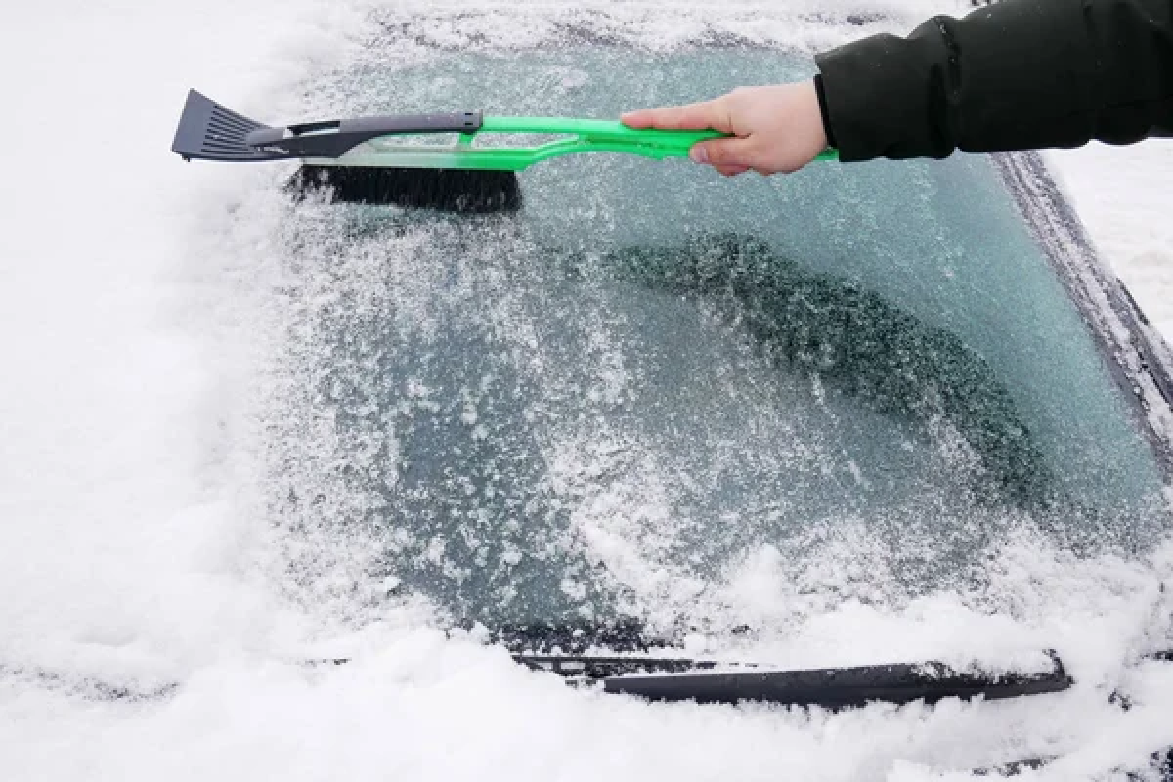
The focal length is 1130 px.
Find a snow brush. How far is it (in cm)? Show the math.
Position in the image: (413, 167)
Opposite edges: (173, 149), (829, 155)
Size in the image = sqrt((829 - 173)**2 + (155 - 149)**2) = 656 px
Physical size ~ 52.7 cm
Depth = focal length * physical size / size in the image = 1130 * 52.7 / 656 = 90.8 cm
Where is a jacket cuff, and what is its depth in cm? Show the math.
Position in the image: (886, 96)
Opposite edges: (884, 36), (890, 157)
Size in the image = sqrt((890 - 884)**2 + (157 - 36)**2) = 121 px
Physical size ~ 9.1 cm
Depth = focal length * physical size / size in the image = 1130 * 9.1 / 121 = 85.0 cm
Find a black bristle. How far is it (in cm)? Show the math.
Position in the image: (413, 188)
Opposite edges: (290, 180), (521, 194)
Size in the image = sqrt((521 - 290)**2 + (194 - 180)**2) = 231 px
Physical size ~ 18.5 cm
Depth = focal length * physical size / size in the image = 1130 * 18.5 / 231 = 90.5 cm
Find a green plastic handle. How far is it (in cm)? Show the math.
Position in the image: (534, 153)
Opposite edges: (335, 161), (831, 149)
Size in the image = sqrt((831 - 335)**2 + (161 - 149)**2) = 496 px
Physical size ~ 39.4 cm
Depth = focal length * physical size / size in the image = 1130 * 39.4 / 496 = 89.8 cm
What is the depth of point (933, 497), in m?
0.748
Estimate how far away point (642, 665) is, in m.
0.690
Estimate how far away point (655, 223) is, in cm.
87.7
